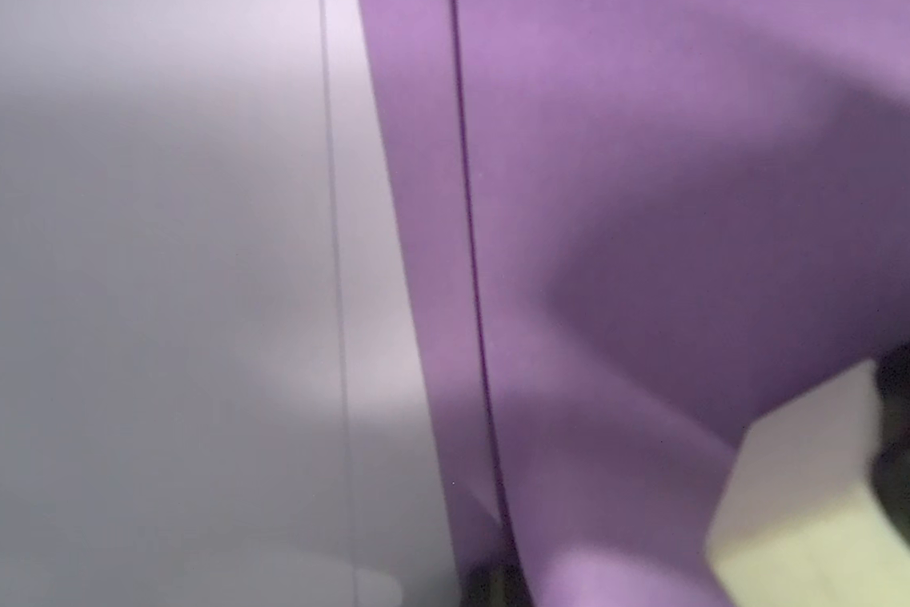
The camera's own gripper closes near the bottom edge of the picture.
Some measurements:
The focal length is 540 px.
Q1. For a straight-on approach to the blurred white-and-black block at (887,556), what lateral and vertical repositioning does the gripper need first? I need it in cm.
A1. right 3.8 cm; up 4.4 cm

Q2. Guess how far the blurred white-and-black block at (887,556) is from the lens. I need it in cm.
A2. around 5.1 cm

